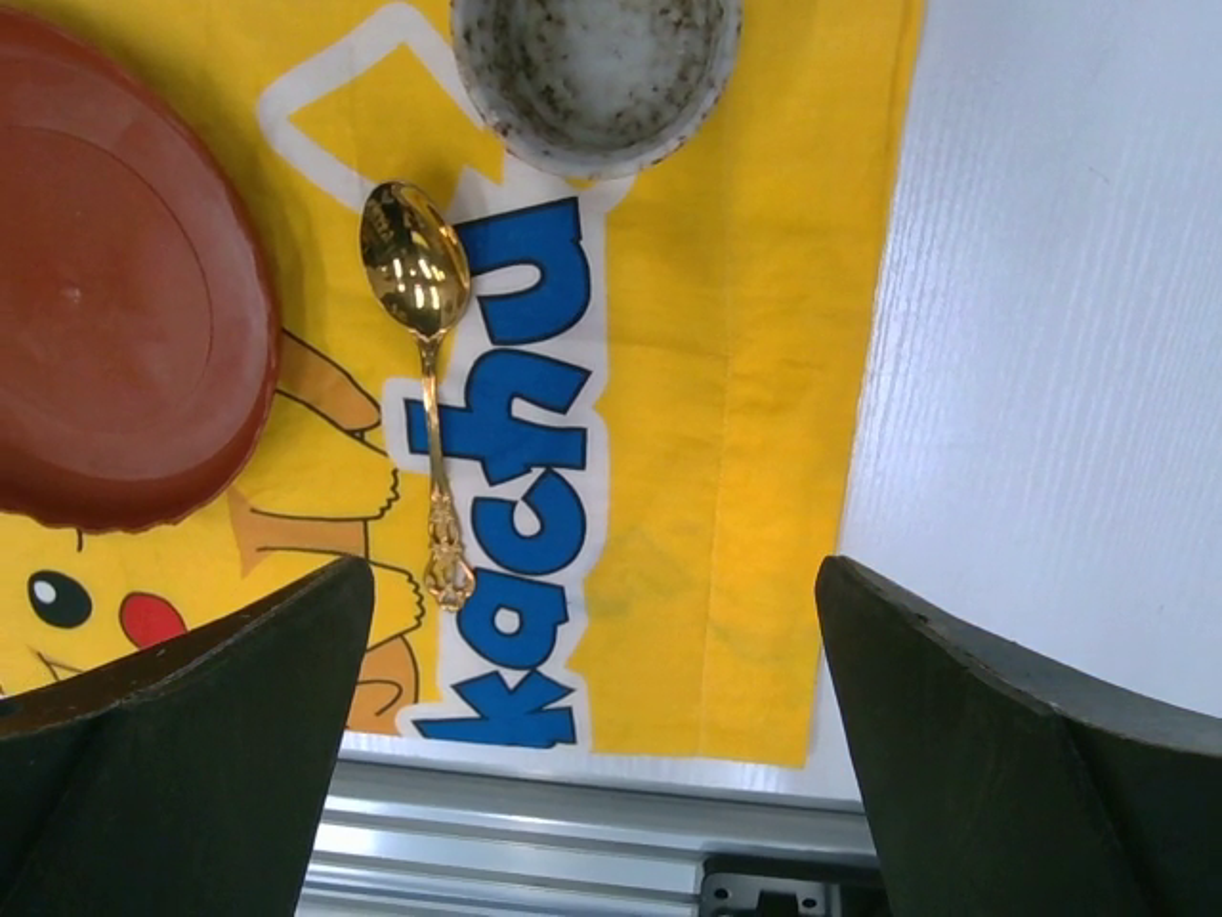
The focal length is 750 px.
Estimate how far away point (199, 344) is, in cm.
26.4
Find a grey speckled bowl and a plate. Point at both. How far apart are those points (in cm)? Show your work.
Grey speckled bowl: pixel (596, 86), depth ≈ 21.8 cm
Plate: pixel (138, 304), depth ≈ 26.1 cm
Gap across the image ≈ 17.1 cm
Depth gap = 26.1 - 21.8 = 4.3 cm
Total distance = sqrt(gap across the image^2 + depth gap^2) = sqrt(17.1^2 + 4.3^2) = 17.6 cm
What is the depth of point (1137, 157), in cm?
21.7
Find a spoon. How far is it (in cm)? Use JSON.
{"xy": [413, 256], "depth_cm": 22.6}
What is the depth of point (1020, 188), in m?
0.223
